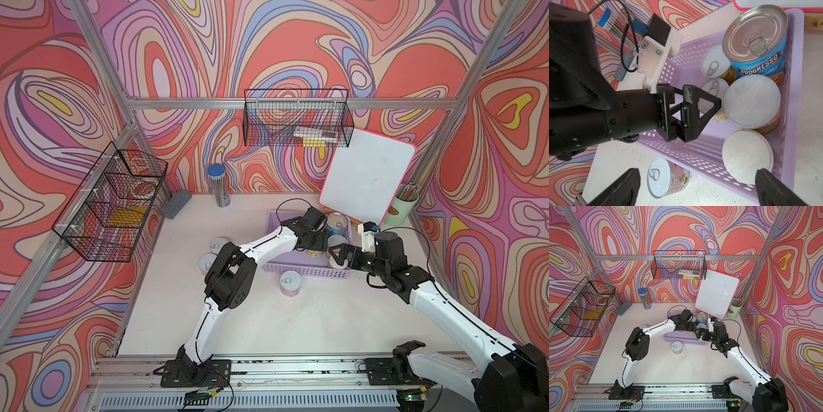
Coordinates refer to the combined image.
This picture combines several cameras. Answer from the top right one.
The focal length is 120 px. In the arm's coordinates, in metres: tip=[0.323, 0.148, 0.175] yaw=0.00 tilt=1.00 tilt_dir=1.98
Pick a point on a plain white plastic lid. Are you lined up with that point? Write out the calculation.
Plain white plastic lid: pixel (745, 154)
Spot straight below the gripper: (734, 171)
Error right in the image ≈ 0.017 m
Error up in the image ≈ 0.020 m
Image right, in the arm's axes = (cos(yaw), sin(yaw)) = (cos(0.00), sin(0.00)) = (1.000, 0.000)
Image up, in the arm's axes = (-sin(yaw), cos(yaw)) = (0.000, 1.000)
Move = error right × image right + error up × image up = 0.017 × (1.000, 0.000) + 0.020 × (0.000, 1.000) = (0.017, 0.020) m
Target = tip + move = (0.323, 0.148) + (0.017, 0.020) = (0.340, 0.168) m
Distance to move = √(0.017² + 0.020²) = 0.026 m
Lined up (within 0.02 m)? 0.026 ≥ 0.02, so no
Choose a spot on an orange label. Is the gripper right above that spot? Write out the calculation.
Orange label: pixel (769, 125)
Spot straight below the gripper: (734, 171)
Error right in the image ≈ 0.054 m
Error up in the image ≈ 0.056 m
Image right, in the arm's axes = (cos(yaw), sin(yaw)) = (cos(0.00), sin(0.00)) = (1.000, 0.000)
Image up, in the arm's axes = (-sin(yaw), cos(yaw)) = (0.000, 1.000)
Move = error right × image right + error up × image up = 0.054 × (1.000, 0.000) + 0.056 × (0.000, 1.000) = (0.054, 0.056) m
Target = tip + move = (0.323, 0.148) + (0.054, 0.056) = (0.377, 0.204) m
Distance to move = √(0.054² + 0.056²) = 0.078 m
Lined up (within 0.02 m)? 0.078 ≥ 0.02, so no
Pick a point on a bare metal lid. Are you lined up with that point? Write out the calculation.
Bare metal lid: pixel (744, 35)
Spot straight below the gripper: (734, 171)
Error right in the image ≈ 0.047 m
Error up in the image ≈ 0.176 m
Image right, in the arm's axes = (cos(yaw), sin(yaw)) = (cos(0.00), sin(0.00)) = (1.000, 0.000)
Image up, in the arm's axes = (-sin(yaw), cos(yaw)) = (0.000, 1.000)
Move = error right × image right + error up × image up = 0.047 × (1.000, 0.000) + 0.176 × (0.000, 1.000) = (0.047, 0.176) m
Target = tip + move = (0.323, 0.148) + (0.047, 0.176) = (0.370, 0.324) m
Distance to move = √(0.047² + 0.176²) = 0.182 m
Lined up (within 0.02 m)? 0.182 ≥ 0.02, so no
